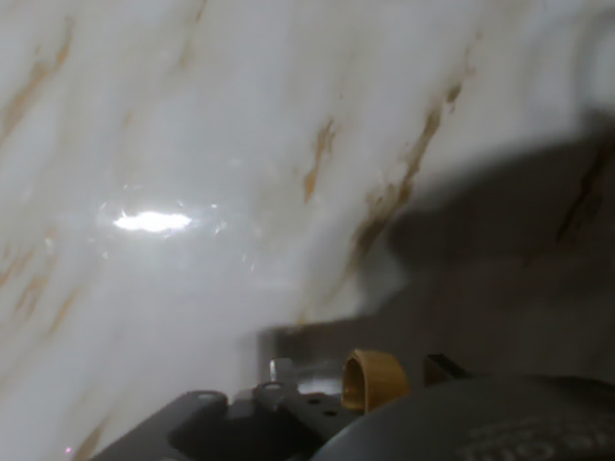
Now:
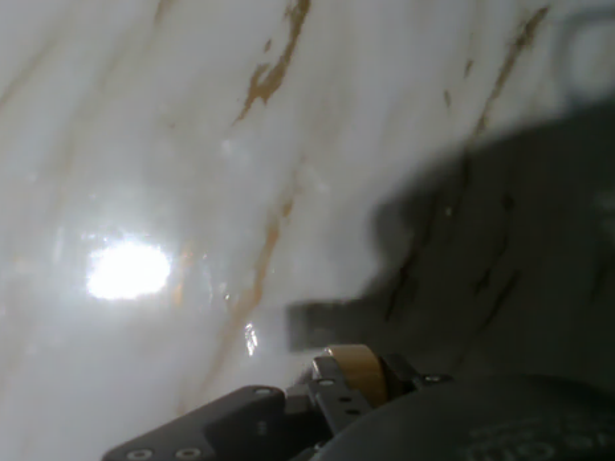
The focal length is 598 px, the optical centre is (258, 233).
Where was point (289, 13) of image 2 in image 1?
out of view
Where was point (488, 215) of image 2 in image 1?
out of view
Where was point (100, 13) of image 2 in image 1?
out of view
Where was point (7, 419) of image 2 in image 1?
[100, 306]
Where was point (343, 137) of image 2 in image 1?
[530, 13]
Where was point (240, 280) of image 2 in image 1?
[388, 173]
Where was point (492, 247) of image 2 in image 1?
out of view
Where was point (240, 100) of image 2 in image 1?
out of view
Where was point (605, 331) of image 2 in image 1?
out of view
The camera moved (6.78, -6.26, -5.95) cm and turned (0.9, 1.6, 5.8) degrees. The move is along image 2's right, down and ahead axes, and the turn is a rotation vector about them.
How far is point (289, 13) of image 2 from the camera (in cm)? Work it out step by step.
In image 1: out of view, so can't triangulate
Depth by eye ≈ 38.1 cm
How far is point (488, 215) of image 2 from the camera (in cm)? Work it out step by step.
In image 1: out of view, so can't triangulate
Depth by eye ≈ 38.6 cm
